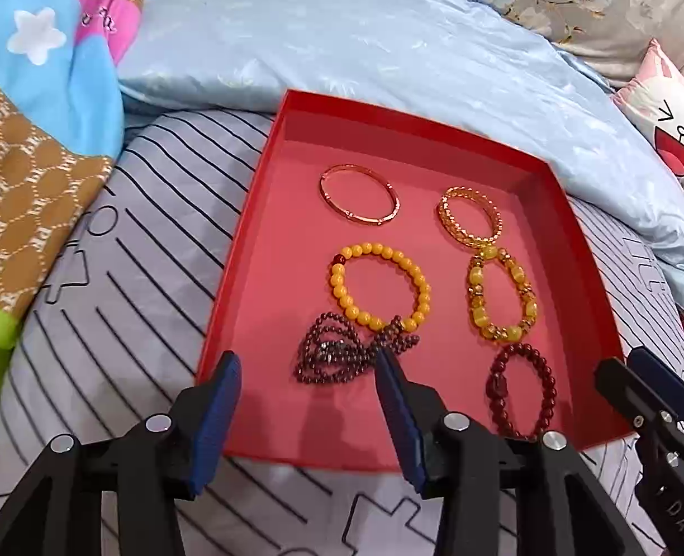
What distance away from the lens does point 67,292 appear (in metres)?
0.158

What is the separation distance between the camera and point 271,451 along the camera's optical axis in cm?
14.7

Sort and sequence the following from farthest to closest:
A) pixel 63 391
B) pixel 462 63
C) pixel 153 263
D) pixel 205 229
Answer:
pixel 462 63 → pixel 205 229 → pixel 153 263 → pixel 63 391

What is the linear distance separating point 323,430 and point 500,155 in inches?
10.21

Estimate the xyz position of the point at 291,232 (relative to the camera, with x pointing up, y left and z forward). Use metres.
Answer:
(0.029, 0.032, 0.217)

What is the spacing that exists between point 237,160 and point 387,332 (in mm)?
171

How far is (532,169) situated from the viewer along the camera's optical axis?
27.2 cm

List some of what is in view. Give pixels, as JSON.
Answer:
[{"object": "gold chain cuff", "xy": [471, 238]}, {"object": "tangled dark bead strand", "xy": [334, 351]}, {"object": "amber bead bracelet", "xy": [476, 290]}, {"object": "red tray", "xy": [245, 240]}, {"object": "thin gold bangle", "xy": [362, 220]}, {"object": "yellow bead bracelet", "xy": [338, 287]}]

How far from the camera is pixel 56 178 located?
7.02 inches

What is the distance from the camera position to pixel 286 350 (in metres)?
0.176

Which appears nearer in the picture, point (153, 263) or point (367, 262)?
point (153, 263)

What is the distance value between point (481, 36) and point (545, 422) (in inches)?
28.81

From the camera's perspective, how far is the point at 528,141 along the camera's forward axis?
0.305 m

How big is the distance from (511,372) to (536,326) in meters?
0.049

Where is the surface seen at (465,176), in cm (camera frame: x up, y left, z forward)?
(9.0, -11.4, 28.9)

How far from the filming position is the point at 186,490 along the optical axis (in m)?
0.060

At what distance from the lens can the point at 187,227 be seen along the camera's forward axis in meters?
0.203

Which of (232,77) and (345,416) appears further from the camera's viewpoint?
(232,77)
